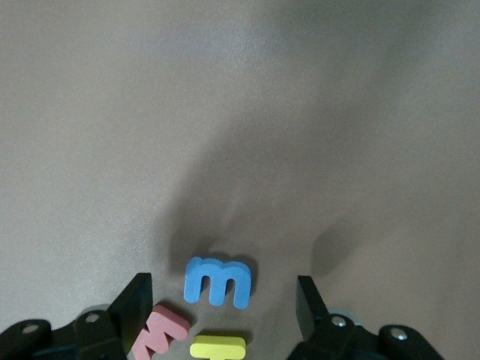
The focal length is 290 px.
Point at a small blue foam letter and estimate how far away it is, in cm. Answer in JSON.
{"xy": [217, 280], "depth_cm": 15.7}
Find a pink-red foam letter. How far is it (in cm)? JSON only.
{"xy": [161, 332], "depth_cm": 16.1}
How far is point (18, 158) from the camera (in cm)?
15.9
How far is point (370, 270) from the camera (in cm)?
16.2
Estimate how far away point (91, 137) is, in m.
0.157
